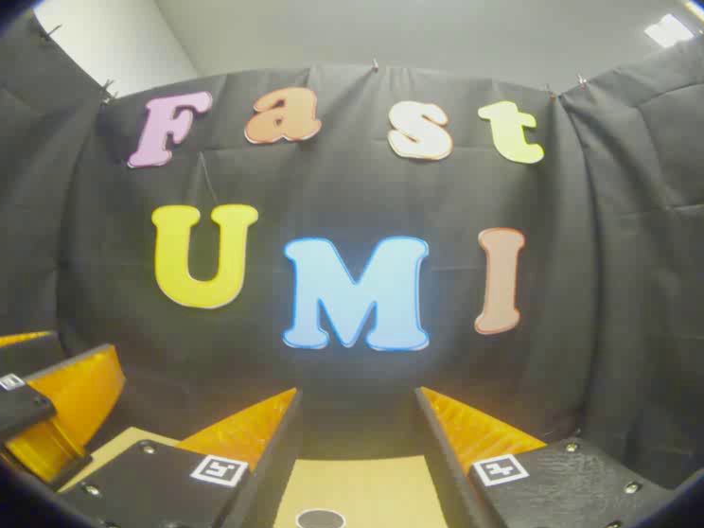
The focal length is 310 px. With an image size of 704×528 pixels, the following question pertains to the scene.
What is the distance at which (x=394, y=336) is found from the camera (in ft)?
2.322

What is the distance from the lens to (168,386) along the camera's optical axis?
667mm

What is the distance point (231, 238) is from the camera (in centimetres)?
75.8

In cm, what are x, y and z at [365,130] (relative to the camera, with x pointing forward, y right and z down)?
(89.3, 4.1, -48.7)

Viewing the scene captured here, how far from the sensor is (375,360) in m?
0.702

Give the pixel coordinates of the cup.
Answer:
[321, 524]

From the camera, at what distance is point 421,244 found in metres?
0.755

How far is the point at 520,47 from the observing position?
1502 millimetres

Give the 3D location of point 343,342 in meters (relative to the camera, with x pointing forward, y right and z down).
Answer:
(0.706, -0.022, 0.211)

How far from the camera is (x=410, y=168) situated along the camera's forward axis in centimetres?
83.0

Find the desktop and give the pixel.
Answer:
[383, 506]

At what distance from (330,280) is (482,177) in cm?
56.8

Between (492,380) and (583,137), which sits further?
(583,137)

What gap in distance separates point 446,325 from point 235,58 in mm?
2424

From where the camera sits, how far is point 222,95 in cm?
91.1

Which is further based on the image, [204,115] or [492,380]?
[204,115]

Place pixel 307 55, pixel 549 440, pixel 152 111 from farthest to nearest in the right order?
pixel 307 55 > pixel 152 111 > pixel 549 440

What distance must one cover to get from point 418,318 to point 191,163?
0.818 metres

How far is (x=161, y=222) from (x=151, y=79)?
5.091ft
